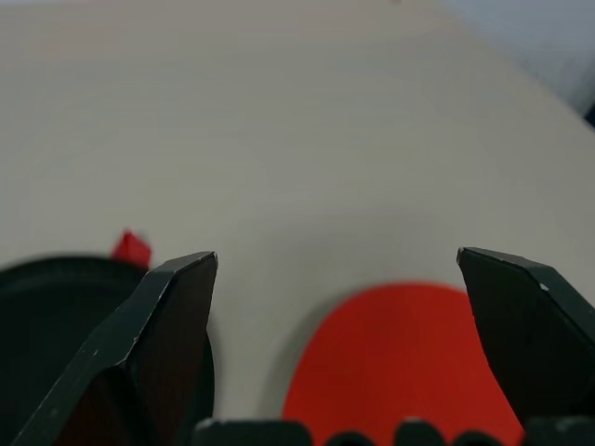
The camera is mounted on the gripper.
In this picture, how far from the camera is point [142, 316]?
approximately 64 mm
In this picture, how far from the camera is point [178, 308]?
approximately 73 mm
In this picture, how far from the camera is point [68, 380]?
approximately 55 mm
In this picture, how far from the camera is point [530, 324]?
approximately 71 mm
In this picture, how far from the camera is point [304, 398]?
approximately 162 mm
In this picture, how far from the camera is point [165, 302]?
approximately 68 mm
